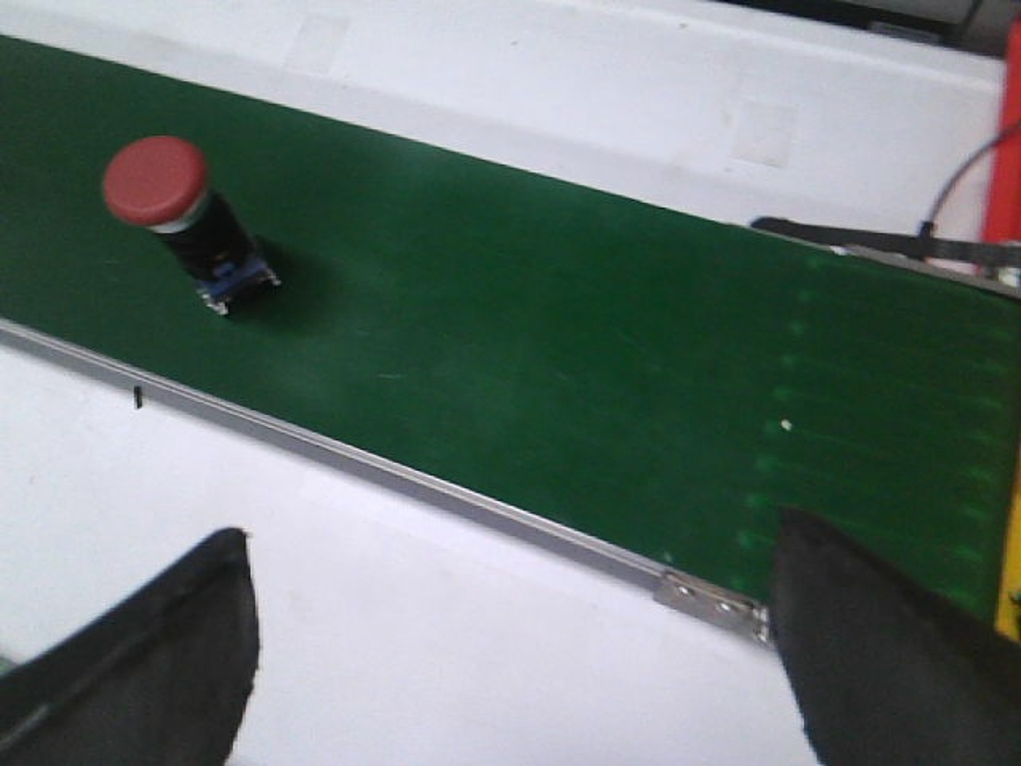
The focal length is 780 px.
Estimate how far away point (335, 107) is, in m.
0.48
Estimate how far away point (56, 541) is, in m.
0.39
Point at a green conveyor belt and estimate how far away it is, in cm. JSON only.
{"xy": [650, 375], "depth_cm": 31.8}
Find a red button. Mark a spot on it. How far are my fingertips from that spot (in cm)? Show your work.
Where the fingertips would meet: pixel (525, 580), depth ≈ 11.7 cm
Red button: pixel (153, 179), depth ≈ 26.8 cm
Ahead = object depth - fingertip depth = 26.8 - 11.7 = 15.1 cm
Right of the fingertips ≈ -12.2 cm
Down from the fingertips ≈ -9.5 cm
Total distance = √(ahead² + right² + down²) = √(15.1² + (-12.2)² + (-9.5)²) = 21.6 cm
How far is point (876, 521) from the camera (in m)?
0.29
